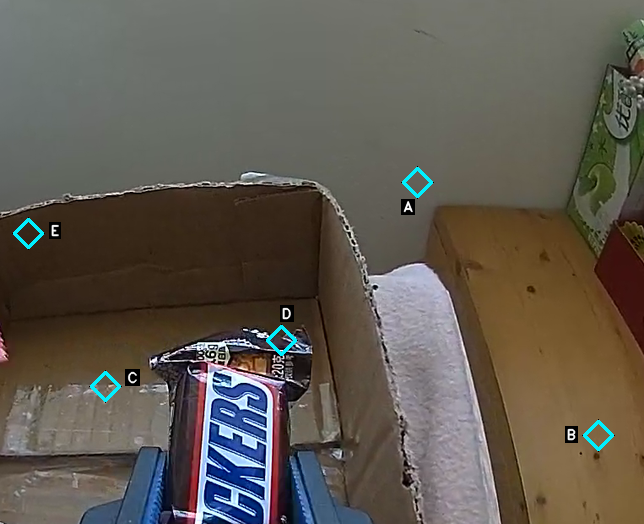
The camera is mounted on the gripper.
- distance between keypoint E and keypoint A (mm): 578
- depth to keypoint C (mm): 201
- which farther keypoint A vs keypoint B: keypoint A
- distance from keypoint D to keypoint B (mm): 480
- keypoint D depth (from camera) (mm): 136
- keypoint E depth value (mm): 201
